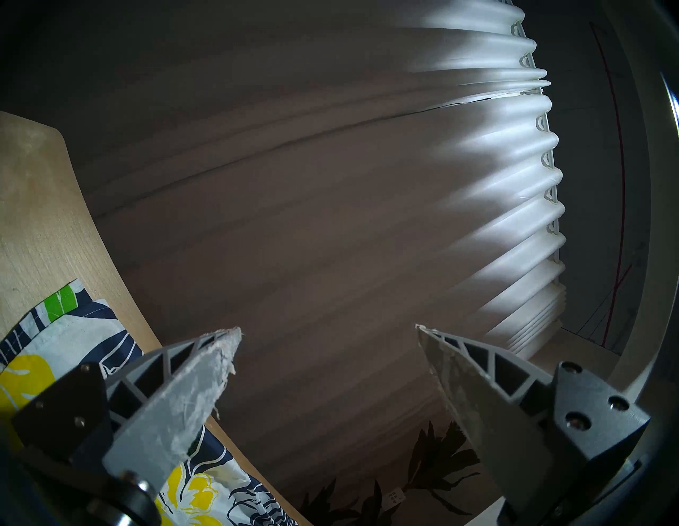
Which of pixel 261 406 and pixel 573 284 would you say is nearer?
pixel 261 406

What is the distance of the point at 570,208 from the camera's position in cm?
149.0

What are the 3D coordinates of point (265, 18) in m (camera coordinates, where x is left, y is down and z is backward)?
(0.223, -0.784, -0.702)

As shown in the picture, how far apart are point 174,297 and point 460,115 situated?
137.9 centimetres

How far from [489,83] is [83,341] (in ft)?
5.33

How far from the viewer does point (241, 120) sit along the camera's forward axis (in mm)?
762

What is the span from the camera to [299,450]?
3.663ft

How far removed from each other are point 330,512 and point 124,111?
1.83 meters

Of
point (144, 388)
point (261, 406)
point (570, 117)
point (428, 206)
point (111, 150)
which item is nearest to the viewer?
point (144, 388)

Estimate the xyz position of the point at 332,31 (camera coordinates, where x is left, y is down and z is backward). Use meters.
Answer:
(0.008, -0.800, -0.790)

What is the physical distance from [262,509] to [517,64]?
2037 millimetres

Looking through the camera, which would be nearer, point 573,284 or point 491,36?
point 491,36

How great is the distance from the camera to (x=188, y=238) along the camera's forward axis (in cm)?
79.2

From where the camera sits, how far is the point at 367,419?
1.23m

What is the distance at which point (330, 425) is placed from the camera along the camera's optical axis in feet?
3.75

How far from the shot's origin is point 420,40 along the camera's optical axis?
0.92 meters

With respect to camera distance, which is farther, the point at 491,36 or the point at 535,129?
the point at 535,129

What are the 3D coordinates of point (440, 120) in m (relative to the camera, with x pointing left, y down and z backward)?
(-0.459, -0.607, -1.050)

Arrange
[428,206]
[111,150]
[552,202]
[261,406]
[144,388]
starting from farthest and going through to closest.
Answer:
[552,202]
[428,206]
[261,406]
[111,150]
[144,388]

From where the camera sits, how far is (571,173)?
1.40 meters

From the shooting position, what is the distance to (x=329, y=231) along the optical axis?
3.171 ft

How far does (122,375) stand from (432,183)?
1211mm

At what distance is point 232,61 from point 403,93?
2.075ft
